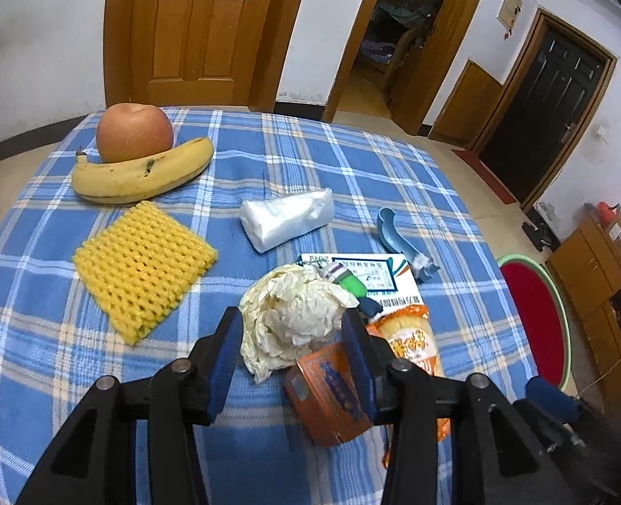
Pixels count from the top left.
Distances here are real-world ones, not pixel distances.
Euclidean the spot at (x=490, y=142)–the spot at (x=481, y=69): 3.0 feet
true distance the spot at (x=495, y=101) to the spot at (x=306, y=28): 7.0 feet
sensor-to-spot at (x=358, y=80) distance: 9.4 feet
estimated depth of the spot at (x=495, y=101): 6.4 feet
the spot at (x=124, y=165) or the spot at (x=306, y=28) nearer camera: the spot at (x=124, y=165)
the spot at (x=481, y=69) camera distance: 5.2 feet
